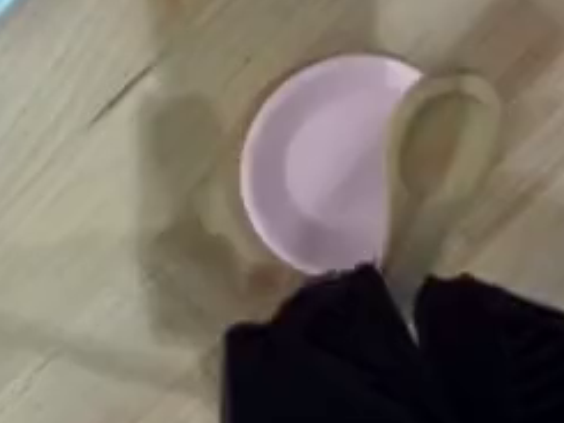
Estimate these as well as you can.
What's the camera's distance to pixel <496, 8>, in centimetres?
29.8
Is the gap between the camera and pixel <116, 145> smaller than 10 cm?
no
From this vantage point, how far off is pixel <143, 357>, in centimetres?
30.7
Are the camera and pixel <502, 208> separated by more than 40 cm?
no
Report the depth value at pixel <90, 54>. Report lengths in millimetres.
275
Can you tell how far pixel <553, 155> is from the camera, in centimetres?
31.7
